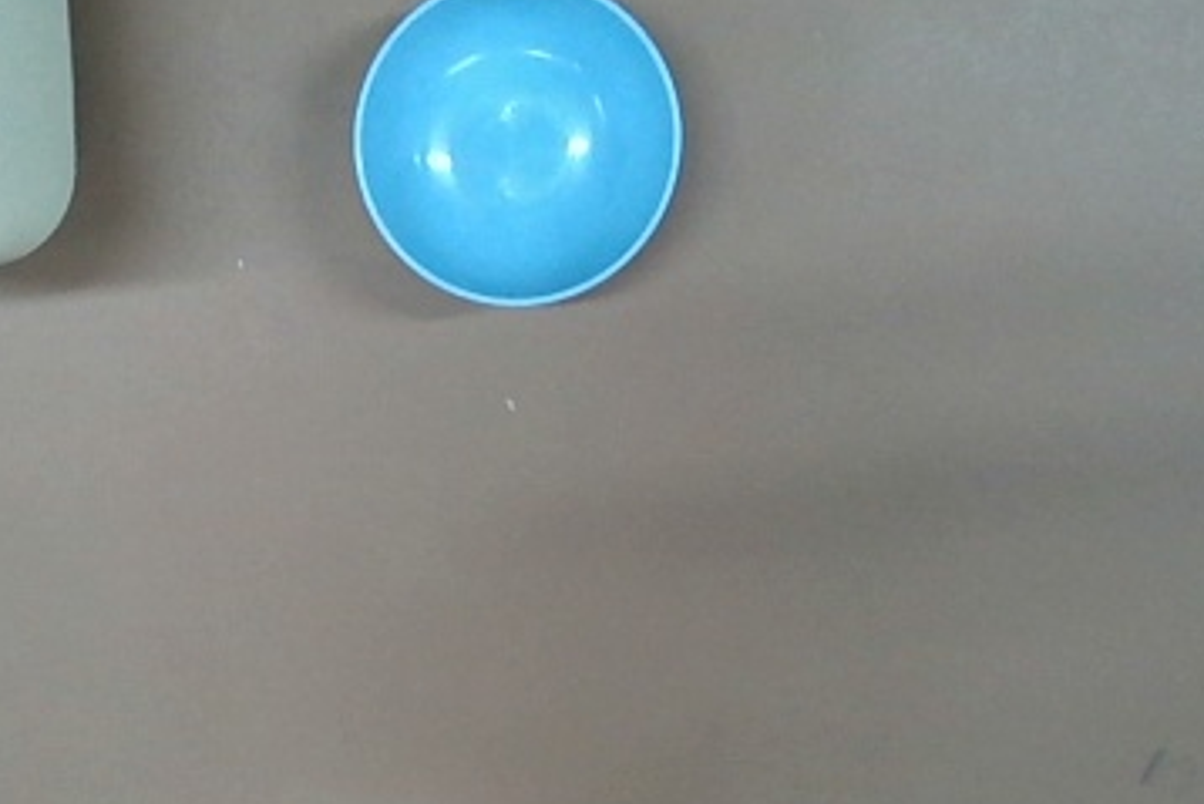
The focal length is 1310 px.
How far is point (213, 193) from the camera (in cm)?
59.6
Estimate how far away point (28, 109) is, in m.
0.498
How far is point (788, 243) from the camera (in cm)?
60.1
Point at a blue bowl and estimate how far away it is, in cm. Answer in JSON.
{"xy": [519, 105], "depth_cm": 57.3}
